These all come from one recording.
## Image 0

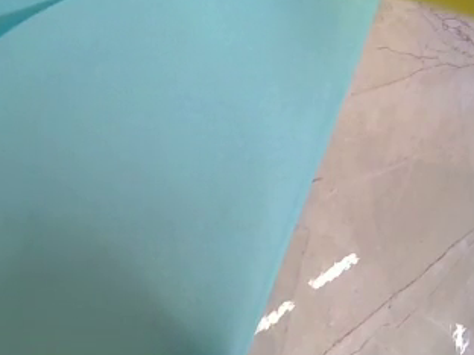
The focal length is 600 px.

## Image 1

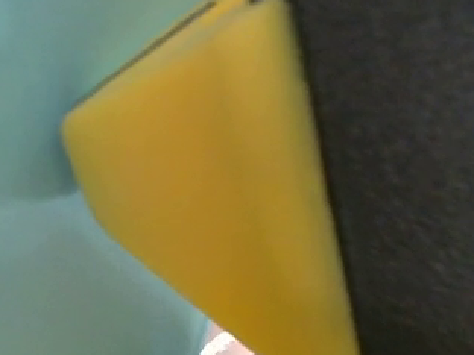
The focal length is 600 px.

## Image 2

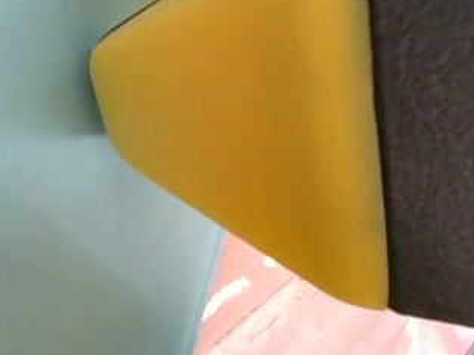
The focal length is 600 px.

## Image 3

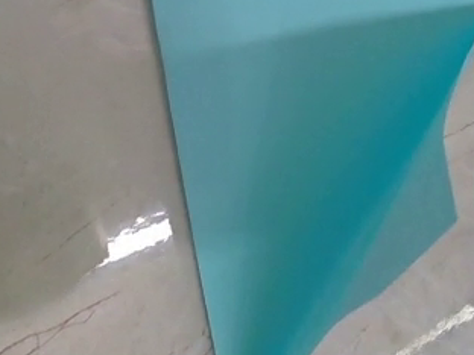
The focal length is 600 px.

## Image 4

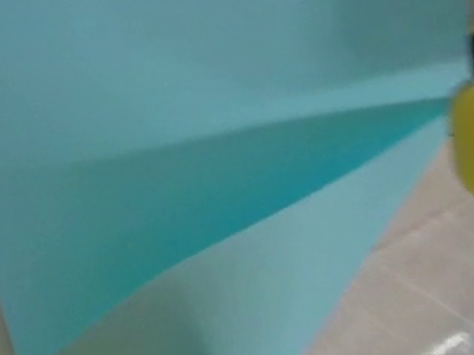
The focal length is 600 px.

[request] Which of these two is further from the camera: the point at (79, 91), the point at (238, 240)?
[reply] the point at (238, 240)
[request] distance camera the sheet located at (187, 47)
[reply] around 11.1 cm
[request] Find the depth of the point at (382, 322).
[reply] around 14.8 cm
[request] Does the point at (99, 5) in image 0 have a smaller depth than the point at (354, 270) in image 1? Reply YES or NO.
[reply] NO
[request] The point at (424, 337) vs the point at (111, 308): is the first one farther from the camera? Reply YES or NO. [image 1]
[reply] NO
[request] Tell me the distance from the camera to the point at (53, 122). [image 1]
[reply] around 7.2 cm
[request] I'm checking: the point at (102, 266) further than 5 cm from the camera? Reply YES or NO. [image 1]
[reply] YES
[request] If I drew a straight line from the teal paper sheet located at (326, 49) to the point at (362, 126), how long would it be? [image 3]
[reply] around 2.4 cm
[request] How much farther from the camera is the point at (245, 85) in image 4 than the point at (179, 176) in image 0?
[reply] 3.7 cm
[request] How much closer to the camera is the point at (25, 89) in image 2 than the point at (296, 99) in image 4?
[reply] 5.6 cm
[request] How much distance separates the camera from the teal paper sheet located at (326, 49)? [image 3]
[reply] around 14.7 cm
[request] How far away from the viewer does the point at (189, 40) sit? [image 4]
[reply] around 11.1 cm
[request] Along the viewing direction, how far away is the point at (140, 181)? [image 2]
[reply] around 8.5 cm
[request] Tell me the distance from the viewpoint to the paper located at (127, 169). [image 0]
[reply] around 7.5 cm
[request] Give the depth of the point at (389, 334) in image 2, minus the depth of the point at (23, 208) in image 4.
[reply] 6.2 cm
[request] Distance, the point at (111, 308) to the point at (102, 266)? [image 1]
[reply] around 0.7 cm
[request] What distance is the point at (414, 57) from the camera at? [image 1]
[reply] around 3.7 cm
